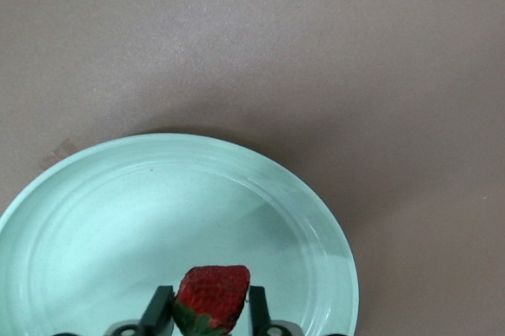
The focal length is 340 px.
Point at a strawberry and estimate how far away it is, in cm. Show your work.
Position in the image: (208, 305)
Edges: (177, 293), (240, 309)
Span in pixels = √((240 - 177)² + (309 - 293)²) = 65 px
Physical span ≈ 2.8 cm
Depth = focal length × physical span / span in pixels = 340 × 2.8 / 65 = 14.6 cm
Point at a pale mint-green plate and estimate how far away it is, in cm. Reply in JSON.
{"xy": [113, 224], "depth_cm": 18.4}
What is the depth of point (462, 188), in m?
0.20
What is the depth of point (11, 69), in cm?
16.9
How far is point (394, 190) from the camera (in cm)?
19.5
